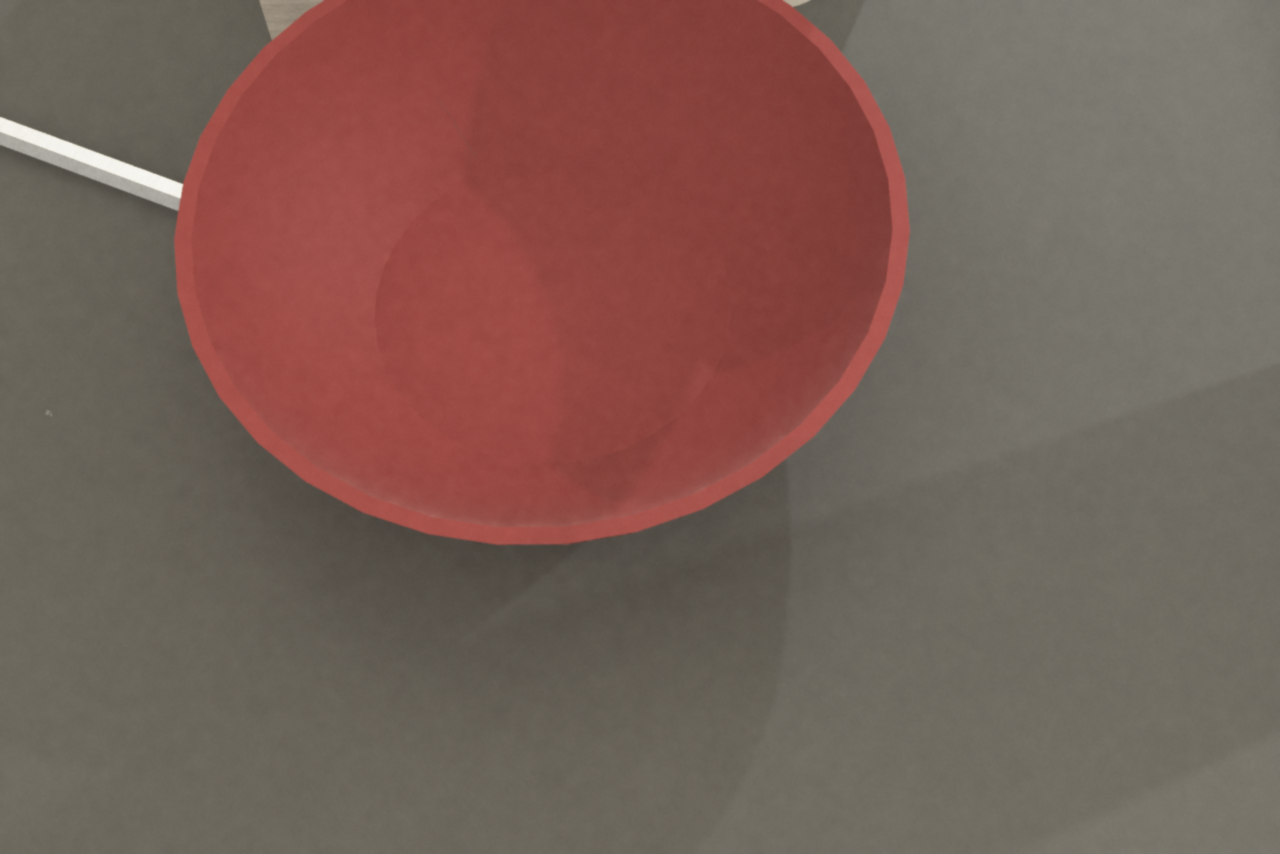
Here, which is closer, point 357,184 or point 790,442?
point 790,442

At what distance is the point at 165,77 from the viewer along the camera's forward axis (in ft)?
1.193

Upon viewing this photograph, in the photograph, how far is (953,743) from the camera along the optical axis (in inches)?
11.56

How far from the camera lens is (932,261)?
33.9cm

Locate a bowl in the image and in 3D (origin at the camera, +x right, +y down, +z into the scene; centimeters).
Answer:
(541, 255), at (-1.9, -3.4, 33.6)

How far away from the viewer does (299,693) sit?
0.985 ft

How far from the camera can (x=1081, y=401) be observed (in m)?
0.324

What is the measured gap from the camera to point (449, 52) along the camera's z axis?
0.340 m

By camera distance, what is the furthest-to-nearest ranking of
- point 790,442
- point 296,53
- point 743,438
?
point 296,53, point 743,438, point 790,442

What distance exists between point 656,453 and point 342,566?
0.060m

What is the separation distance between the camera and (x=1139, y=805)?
288 millimetres

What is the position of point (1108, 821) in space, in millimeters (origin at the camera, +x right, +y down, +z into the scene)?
(78, 66, 287)

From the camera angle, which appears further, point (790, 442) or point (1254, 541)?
point (1254, 541)

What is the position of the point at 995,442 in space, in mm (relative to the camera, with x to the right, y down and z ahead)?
(66, 3, 320)

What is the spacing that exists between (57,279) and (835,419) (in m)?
0.156

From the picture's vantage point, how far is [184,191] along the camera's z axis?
30.6 centimetres

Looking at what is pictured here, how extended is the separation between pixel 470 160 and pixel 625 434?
0.069m

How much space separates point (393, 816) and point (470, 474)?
61 mm
